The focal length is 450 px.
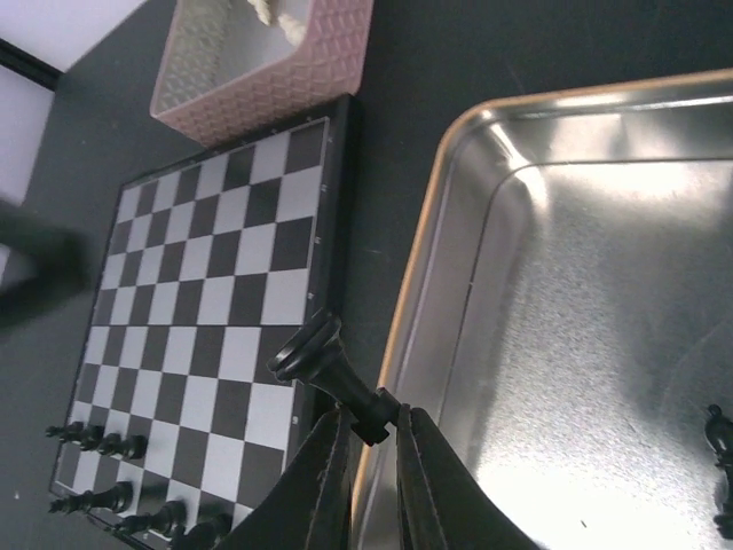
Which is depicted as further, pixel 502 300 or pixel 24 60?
pixel 24 60

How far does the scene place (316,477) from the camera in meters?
0.06

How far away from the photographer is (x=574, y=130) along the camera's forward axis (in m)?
0.16

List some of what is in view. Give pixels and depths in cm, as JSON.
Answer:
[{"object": "gold tin", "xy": [573, 288], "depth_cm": 17.8}]

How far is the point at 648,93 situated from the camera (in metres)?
0.13

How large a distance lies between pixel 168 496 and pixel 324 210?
198mm

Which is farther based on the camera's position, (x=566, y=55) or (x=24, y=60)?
(x=24, y=60)

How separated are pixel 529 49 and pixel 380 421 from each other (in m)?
0.20

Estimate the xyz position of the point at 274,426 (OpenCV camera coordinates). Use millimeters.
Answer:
(-46, 79, 235)

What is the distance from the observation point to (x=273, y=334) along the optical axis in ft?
0.83

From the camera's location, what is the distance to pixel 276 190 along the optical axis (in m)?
0.28

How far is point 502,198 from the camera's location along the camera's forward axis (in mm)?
205

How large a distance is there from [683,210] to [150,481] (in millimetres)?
322

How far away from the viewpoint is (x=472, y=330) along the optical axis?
0.650 feet

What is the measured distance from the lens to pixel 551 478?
16.6 cm

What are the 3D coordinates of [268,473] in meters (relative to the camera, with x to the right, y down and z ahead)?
(-0.048, 0.101, 0.229)

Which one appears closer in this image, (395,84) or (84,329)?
(395,84)
